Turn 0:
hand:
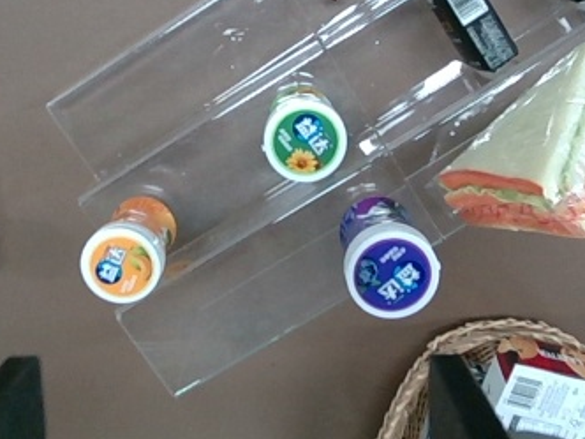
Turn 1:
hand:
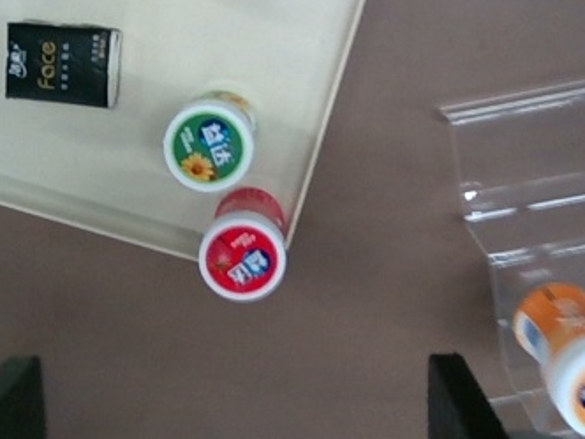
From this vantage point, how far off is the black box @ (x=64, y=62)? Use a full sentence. The black box @ (x=64, y=62) sits 46 cm from the camera.
